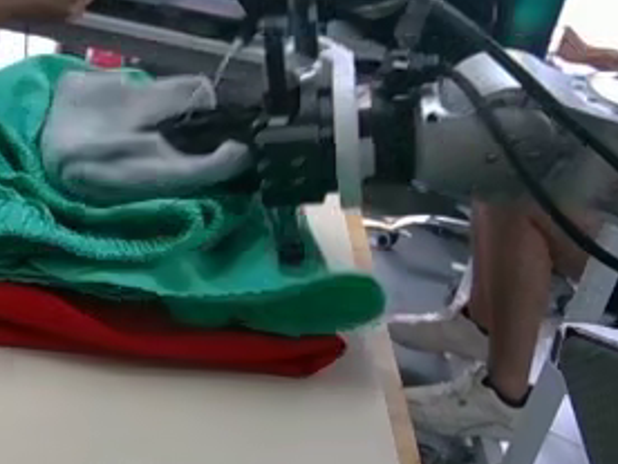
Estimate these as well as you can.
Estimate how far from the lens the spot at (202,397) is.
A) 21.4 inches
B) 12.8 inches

B

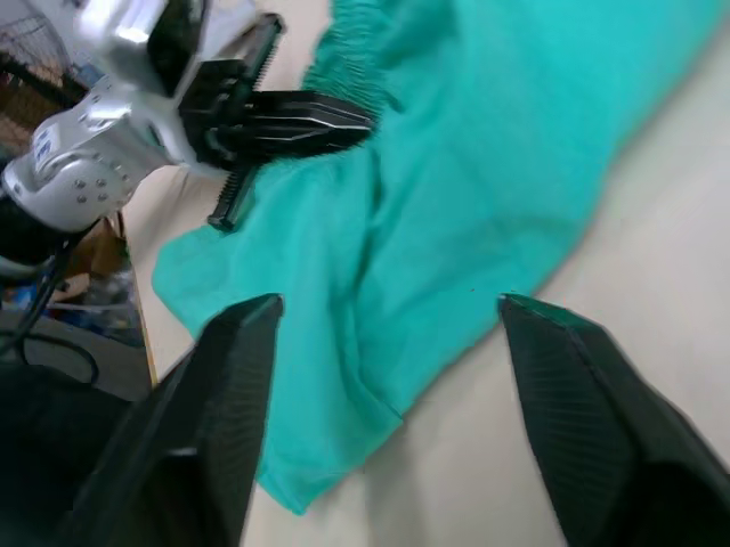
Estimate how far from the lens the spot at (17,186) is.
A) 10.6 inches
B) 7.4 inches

A

